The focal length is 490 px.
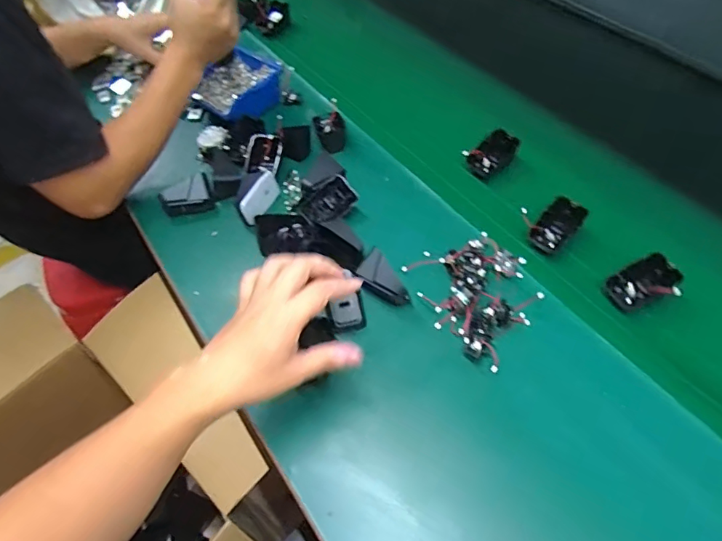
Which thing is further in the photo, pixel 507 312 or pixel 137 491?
pixel 507 312

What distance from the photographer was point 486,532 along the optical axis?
50.9cm

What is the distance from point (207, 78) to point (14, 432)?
0.551 metres

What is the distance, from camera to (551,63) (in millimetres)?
693

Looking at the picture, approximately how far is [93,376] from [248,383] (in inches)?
15.32

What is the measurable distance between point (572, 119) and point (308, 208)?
39.7cm

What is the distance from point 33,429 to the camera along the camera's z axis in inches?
24.98

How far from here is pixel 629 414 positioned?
507 mm

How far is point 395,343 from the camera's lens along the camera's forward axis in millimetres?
541

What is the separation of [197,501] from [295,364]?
0.545 meters

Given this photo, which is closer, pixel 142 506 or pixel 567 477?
pixel 142 506

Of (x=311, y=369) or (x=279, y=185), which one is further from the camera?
(x=279, y=185)

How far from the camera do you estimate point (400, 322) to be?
546 millimetres

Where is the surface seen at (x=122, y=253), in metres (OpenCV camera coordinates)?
(-0.472, -0.033, 0.958)

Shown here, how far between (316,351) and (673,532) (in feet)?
1.229

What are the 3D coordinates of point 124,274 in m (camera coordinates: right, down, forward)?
(-0.484, 0.007, 0.991)

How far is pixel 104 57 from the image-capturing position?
83.3cm

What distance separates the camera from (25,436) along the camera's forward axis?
2.063ft

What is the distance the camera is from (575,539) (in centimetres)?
49.5

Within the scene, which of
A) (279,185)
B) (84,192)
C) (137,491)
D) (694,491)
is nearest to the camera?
(137,491)

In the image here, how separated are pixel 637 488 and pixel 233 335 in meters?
0.419

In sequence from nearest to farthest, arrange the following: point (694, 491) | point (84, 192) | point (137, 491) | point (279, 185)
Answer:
1. point (137, 491)
2. point (694, 491)
3. point (84, 192)
4. point (279, 185)

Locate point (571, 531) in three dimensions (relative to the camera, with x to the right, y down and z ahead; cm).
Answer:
(21.0, 26.1, 49.7)
